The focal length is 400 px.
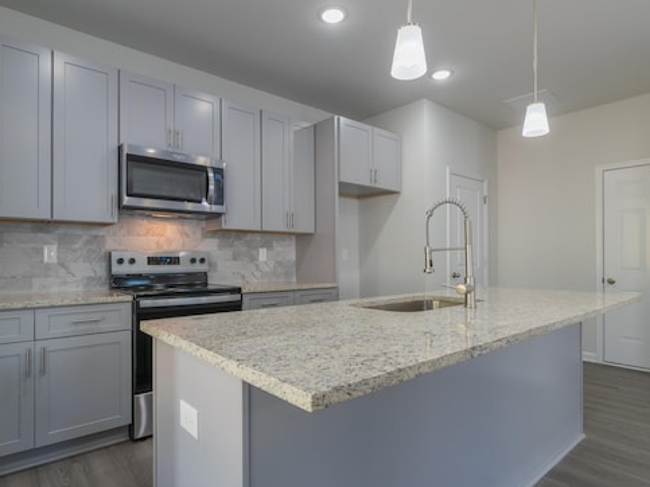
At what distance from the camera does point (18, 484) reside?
191cm

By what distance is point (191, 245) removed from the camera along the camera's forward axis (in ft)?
10.8

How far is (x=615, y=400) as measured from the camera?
3231mm

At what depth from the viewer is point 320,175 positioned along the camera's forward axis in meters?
3.78

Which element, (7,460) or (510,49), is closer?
(7,460)

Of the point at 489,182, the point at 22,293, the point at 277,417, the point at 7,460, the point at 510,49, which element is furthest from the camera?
the point at 489,182

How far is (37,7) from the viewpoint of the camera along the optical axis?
248 centimetres

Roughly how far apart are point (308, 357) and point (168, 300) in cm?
187

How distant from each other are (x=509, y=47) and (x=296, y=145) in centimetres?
183

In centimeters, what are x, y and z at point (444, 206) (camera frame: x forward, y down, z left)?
(420, -37, -122)

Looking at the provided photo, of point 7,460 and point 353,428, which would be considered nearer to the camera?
point 353,428

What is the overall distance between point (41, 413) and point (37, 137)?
1572 millimetres

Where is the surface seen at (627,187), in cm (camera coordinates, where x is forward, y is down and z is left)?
(415, -54, -298)

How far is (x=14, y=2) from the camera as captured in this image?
2428mm

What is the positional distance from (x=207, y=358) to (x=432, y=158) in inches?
141

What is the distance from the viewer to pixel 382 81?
3624 millimetres

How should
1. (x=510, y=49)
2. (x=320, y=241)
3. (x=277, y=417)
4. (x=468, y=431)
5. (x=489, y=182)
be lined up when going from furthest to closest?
(x=489, y=182) → (x=320, y=241) → (x=510, y=49) → (x=468, y=431) → (x=277, y=417)

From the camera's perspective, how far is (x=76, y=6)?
8.12 feet

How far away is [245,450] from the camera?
3.07ft

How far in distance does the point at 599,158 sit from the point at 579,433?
2.97m

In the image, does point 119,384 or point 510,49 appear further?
point 510,49

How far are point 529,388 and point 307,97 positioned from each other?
3147 mm

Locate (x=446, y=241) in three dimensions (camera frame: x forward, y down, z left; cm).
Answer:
(417, -1, -122)
